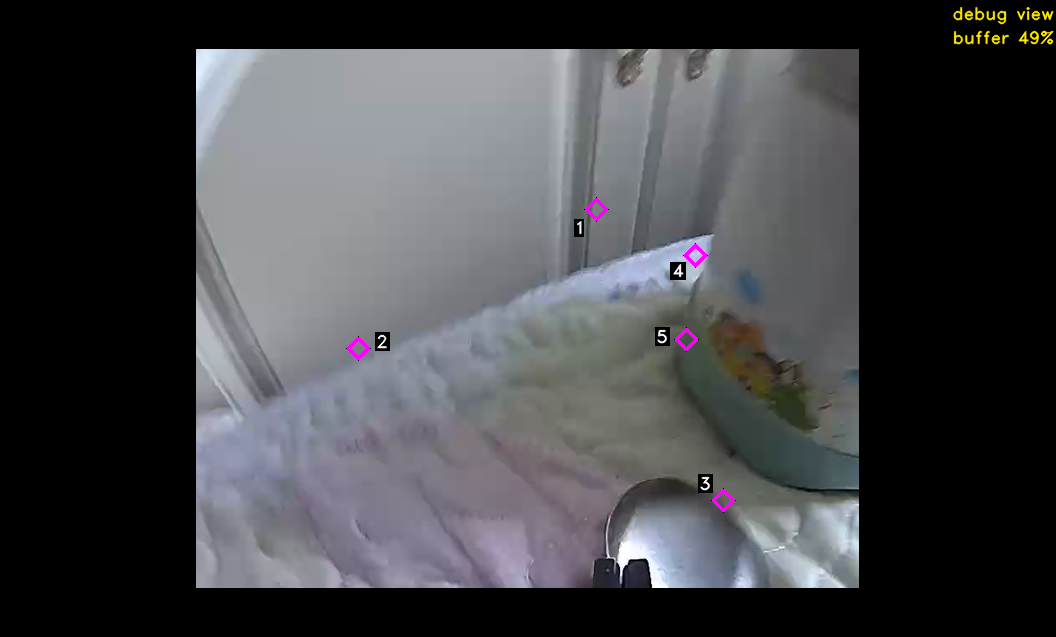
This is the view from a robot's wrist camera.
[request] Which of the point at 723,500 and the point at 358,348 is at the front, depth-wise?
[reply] The point at 723,500.
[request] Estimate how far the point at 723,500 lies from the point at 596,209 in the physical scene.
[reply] 343 millimeters.
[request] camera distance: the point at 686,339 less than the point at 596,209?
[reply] Yes.
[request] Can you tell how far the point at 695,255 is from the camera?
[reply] 234 millimeters.
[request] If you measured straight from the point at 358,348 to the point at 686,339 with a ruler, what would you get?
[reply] 281 millimeters.
